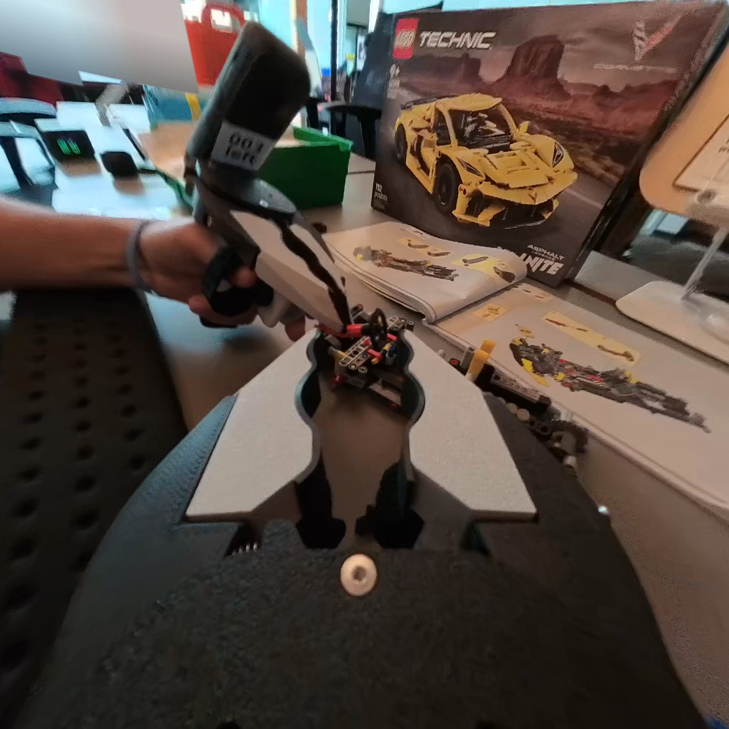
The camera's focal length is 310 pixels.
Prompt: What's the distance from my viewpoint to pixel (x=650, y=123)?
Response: I'd say 30 cm.

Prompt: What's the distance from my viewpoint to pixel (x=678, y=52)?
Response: I'd say 27 cm.

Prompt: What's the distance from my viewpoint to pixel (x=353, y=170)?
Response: I'd say 84 cm.

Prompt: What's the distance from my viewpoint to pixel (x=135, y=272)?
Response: I'd say 26 cm.

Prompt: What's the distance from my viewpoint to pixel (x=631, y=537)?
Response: I'd say 19 cm.

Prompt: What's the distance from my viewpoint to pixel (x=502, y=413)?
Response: I'd say 9 cm.

